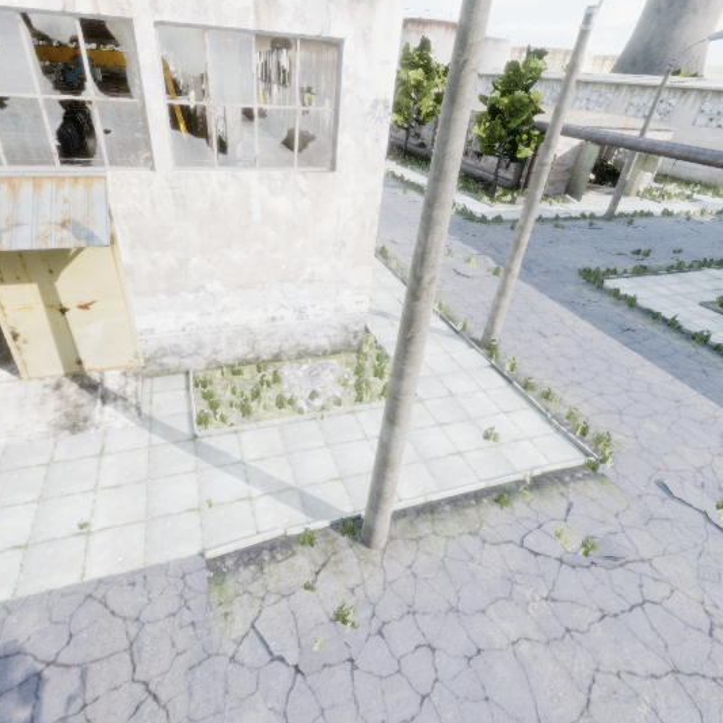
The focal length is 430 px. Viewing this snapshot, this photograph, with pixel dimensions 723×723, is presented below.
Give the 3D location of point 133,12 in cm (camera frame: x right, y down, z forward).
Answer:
(-415, -633, 752)

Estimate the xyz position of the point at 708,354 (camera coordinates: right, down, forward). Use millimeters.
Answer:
(12023, -248, 16019)

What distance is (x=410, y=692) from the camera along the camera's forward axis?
648cm

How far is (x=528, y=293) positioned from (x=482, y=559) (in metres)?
13.4

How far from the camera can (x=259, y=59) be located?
854 inches

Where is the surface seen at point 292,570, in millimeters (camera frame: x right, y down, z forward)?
(-1256, 3710, 7700)

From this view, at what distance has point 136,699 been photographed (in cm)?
593

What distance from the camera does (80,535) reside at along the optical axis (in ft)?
25.4

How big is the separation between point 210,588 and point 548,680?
5501 millimetres

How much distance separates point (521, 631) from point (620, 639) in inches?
64.2

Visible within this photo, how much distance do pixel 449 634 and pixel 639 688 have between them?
2.84 m

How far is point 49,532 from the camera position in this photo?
7718 mm

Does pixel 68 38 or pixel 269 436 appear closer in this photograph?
pixel 269 436

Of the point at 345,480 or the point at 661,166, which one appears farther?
the point at 661,166

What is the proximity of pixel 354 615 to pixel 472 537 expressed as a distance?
2.84 meters

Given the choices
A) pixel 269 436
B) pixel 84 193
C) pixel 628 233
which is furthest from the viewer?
pixel 628 233

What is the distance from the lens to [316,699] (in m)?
6.24

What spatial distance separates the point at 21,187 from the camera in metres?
7.99

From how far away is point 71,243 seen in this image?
7803 millimetres

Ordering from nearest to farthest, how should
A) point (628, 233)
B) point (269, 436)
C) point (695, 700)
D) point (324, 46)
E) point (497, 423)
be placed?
point (695, 700) < point (269, 436) < point (497, 423) < point (324, 46) < point (628, 233)

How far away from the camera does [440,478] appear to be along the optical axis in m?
9.93

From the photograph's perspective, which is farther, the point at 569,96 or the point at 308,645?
the point at 569,96

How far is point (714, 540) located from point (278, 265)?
11346 mm
